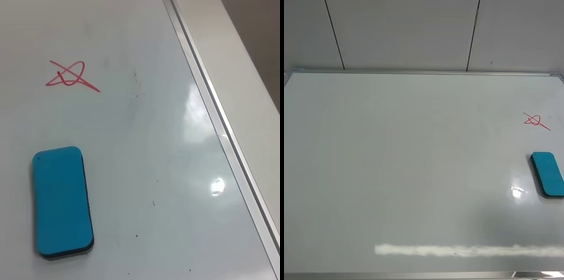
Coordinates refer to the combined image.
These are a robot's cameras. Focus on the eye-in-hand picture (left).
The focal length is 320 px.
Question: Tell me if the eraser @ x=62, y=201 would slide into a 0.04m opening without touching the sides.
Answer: No.

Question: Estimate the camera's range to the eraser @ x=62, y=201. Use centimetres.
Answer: 36.9cm.

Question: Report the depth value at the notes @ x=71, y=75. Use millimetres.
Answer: 510mm.

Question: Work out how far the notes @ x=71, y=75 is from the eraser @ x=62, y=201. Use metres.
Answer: 0.223m.

